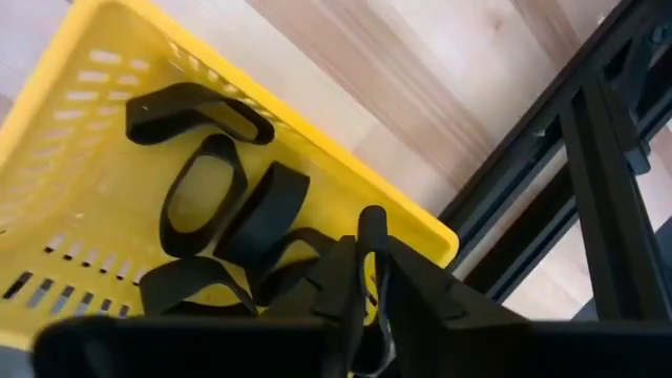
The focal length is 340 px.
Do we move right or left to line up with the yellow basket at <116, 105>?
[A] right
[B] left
[B] left
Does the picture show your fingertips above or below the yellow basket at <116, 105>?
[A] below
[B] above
[A] below
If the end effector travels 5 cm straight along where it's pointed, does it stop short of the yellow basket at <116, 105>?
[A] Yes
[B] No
[B] No
